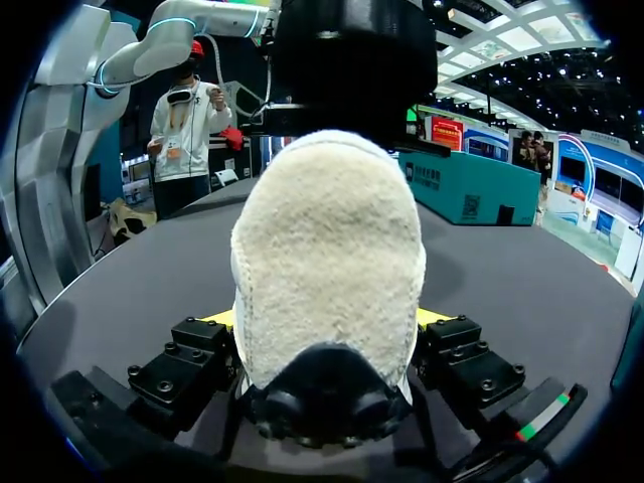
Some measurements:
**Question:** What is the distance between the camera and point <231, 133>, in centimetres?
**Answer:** 199.9 cm

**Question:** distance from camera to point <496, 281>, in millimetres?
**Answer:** 183 mm

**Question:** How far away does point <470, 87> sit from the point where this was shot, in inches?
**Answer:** 171.1 in

